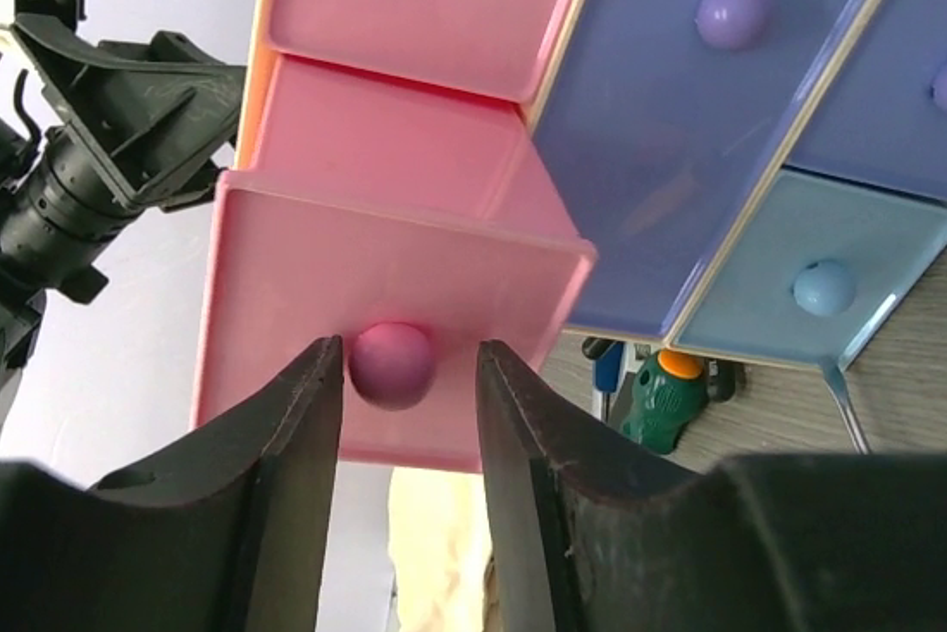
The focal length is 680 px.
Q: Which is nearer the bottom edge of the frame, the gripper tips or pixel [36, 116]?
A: The gripper tips are closer to the bottom edge than pixel [36, 116].
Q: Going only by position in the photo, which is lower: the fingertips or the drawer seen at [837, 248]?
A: In the photo, the fingertips appear lower than the drawer seen at [837, 248].
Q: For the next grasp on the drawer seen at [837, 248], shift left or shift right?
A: right
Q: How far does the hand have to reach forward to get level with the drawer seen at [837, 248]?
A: The drawer seen at [837, 248] is 7.1 centimeters ahead.
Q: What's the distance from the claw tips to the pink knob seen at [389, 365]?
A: 0.9 centimeters, roughly.
